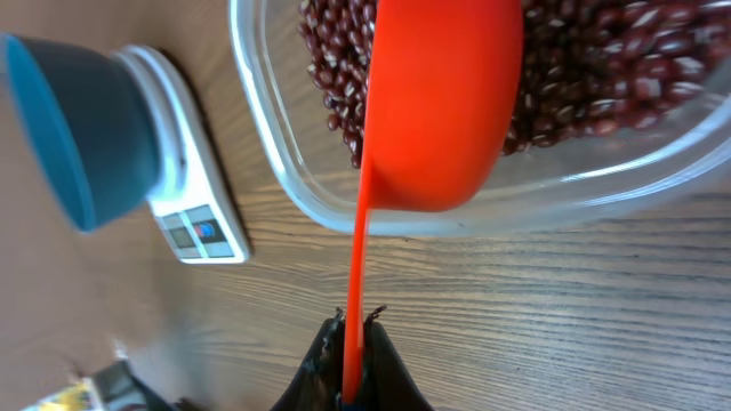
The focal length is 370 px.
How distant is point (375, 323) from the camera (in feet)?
0.291

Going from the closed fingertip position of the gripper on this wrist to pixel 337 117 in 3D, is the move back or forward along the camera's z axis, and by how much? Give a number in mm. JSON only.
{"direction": "forward", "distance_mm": 72}

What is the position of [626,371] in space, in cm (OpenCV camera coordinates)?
(11.6, 7.4, 16.2)

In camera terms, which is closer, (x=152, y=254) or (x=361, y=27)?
(x=361, y=27)

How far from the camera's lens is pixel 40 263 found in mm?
888

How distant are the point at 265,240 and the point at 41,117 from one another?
257 mm

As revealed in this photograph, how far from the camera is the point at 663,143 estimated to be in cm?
12.8

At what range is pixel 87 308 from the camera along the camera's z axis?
0.950m

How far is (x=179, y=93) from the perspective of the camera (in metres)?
0.313

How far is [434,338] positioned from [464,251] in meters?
0.067

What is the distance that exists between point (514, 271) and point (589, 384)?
6.2 cm

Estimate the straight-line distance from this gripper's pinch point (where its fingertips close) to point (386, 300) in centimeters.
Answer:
15.8

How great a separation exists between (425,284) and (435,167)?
14.1 centimetres

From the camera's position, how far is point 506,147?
141 millimetres

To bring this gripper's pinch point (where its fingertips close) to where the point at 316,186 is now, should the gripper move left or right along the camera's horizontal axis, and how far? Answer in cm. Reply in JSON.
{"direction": "left", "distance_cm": 3.2}

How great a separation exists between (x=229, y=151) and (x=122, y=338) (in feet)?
2.814

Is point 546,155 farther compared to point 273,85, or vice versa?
point 273,85

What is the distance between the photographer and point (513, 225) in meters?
0.176

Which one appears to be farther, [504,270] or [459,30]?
[504,270]

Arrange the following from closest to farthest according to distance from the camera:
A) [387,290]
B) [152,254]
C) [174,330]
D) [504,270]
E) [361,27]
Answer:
[361,27], [504,270], [387,290], [152,254], [174,330]

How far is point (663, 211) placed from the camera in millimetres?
136

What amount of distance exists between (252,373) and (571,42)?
45.4 centimetres

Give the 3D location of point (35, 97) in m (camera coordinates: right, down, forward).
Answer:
(-0.309, -0.101, 0.348)

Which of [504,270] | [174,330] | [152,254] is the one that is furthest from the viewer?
[174,330]

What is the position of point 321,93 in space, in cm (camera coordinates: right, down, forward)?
(-2.5, -6.9, 23.1)

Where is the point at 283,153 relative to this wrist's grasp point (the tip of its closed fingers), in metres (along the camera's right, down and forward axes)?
(-0.033, -0.056, 0.063)

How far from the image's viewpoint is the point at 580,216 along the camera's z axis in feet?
0.510
